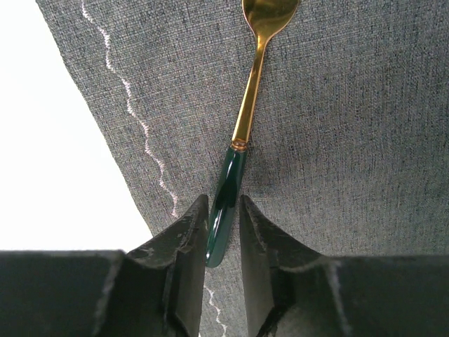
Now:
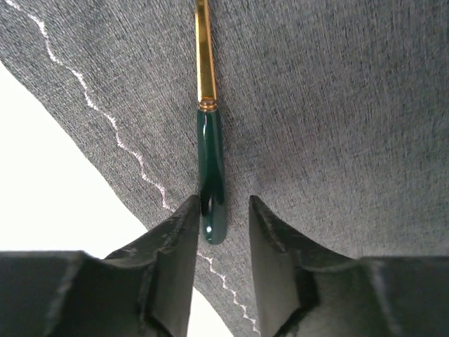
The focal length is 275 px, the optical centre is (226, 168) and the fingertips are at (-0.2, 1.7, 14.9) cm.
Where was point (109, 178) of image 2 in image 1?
[128, 179]
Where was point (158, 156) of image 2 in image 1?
[179, 167]
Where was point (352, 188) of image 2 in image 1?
[346, 227]
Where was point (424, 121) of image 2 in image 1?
[418, 179]
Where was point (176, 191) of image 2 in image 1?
[187, 202]
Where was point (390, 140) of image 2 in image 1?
[387, 190]
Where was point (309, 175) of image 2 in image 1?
[311, 211]
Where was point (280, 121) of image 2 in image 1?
[295, 157]
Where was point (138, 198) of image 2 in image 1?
[151, 202]
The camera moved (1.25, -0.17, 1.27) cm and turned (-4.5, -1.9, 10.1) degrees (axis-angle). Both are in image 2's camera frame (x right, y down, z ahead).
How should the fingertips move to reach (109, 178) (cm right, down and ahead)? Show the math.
Match in image 1: (128, 179)
Lens distortion: small
With the camera's turn undone = (128, 179) rotated by (4.5, 1.9, -10.1) degrees = (140, 173)
Shift in x = 140 - 109 = 31 px
Pixels from centre = 140 - 226 = -86 px
Depth = (focal length * move right - pixels from centre * move ahead) / shift = (275 * 1.25 - (-86) * 1.27) / 31 = (343.75 - (-109.22)) / 31 = 452.97 / 31 = 14.6 cm
Right of the camera = (x - centre x) * depth / focal length = (109 - 226) * 14.6 / 275 = -6.2 cm
Down from the camera = (y - centre y) * depth / focal length = (178 - 168) * 14.6 / 275 = 0.5 cm
From the fingertips = (right, down, depth) - fingertips = (-6.2, 0.5, 14.6) - (-0.2, 1.7, 14.9) = (-6.0, -1.2, -0.3) cm
Is that point where the fingertips would close? no
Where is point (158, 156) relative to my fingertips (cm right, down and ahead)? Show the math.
Match in image 1: (179, 167)
Lens distortion: small
With the camera's turn undone = (179, 167) rotated by (4.5, 1.9, -10.1) degrees = (187, 153)
Shift in x = 187 - 158 = 29 px
Pixels from centre = 187 - 226 = -39 px
Depth = (focal length * move right - pixels from centre * move ahead) / shift = (275 * 1.25 - (-39) * 1.27) / 29 = (343.75 - (-49.53)) / 29 = 393.28 / 29 = 13.6 cm
Right of the camera = (x - centre x) * depth / focal length = (158 - 226) * 13.6 / 275 = -3.4 cm
Down from the camera = (y - centre y) * depth / focal length = (156 - 168) * 13.6 / 275 = -0.6 cm
From the fingertips = (right, down, depth) - fingertips = (-3.4, -0.6, 13.6) - (-0.2, 1.7, 14.9) = (-3.2, -2.3, -1.3) cm
Is that point where the fingertips would close? no
